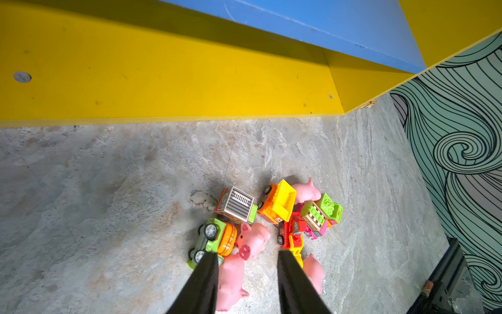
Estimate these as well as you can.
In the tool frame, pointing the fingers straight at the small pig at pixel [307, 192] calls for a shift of 8.3 centimetres right and 5.9 centimetres down.
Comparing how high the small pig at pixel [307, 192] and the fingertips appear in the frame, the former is higher.
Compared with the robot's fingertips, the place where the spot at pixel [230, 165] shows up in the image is higher.
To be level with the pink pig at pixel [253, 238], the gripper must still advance 6.8 centimetres.
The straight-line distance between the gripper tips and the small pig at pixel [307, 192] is 16.9 centimetres.
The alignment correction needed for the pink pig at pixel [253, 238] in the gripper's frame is 0.6 centimetres right and 6.4 centimetres down.
